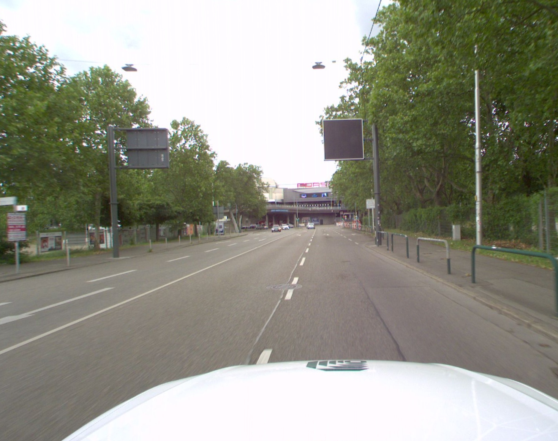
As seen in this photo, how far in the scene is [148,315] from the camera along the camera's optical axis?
6883 millimetres

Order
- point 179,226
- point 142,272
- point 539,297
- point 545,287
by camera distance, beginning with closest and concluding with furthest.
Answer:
point 539,297 → point 545,287 → point 142,272 → point 179,226

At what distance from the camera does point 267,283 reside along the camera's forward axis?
9505 millimetres

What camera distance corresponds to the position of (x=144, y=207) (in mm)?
37079

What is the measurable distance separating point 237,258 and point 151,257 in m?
7.30

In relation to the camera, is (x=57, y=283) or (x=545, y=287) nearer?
(x=545, y=287)

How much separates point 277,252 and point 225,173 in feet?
198

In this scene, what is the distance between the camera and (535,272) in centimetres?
830

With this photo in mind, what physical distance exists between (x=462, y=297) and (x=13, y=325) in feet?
26.5

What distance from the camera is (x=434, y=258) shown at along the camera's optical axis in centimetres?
1304

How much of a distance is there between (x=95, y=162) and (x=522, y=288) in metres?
22.7

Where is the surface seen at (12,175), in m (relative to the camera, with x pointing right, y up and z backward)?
(-11.63, 1.98, -18.33)

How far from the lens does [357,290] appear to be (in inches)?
319

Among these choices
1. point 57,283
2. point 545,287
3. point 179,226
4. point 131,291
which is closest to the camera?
point 545,287

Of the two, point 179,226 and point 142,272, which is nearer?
point 142,272

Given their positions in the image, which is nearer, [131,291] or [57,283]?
[131,291]

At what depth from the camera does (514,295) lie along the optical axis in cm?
626

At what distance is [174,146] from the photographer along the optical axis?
43005 millimetres

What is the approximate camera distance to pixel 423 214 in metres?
28.4

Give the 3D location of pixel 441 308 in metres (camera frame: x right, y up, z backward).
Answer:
(2.86, -1.53, -6.12)

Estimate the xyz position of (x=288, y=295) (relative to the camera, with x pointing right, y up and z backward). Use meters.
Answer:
(0.24, -1.59, -7.93)

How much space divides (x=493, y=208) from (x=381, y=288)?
1396 centimetres

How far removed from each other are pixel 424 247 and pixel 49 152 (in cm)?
1738
